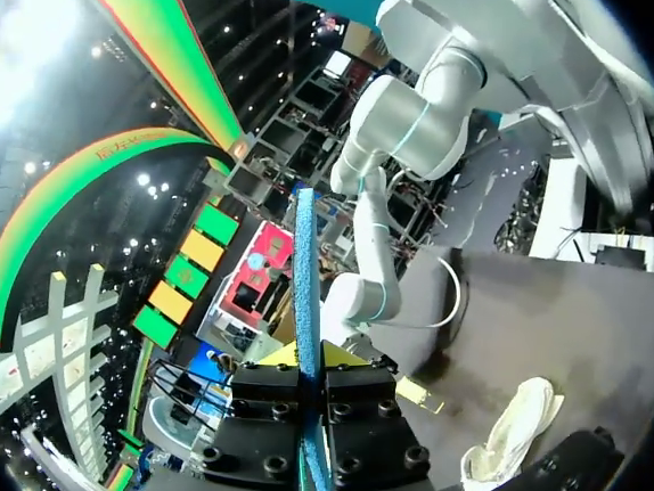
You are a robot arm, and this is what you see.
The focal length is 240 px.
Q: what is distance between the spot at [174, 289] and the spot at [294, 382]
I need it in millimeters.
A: 7529 mm
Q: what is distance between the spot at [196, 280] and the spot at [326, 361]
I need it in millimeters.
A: 7213 mm
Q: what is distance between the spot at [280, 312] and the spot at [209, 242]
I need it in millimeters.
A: 3967 mm
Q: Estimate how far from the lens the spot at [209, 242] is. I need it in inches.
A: 247.1 in
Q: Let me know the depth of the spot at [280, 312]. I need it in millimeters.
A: 3538 mm
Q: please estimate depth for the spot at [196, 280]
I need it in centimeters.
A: 617.8 cm
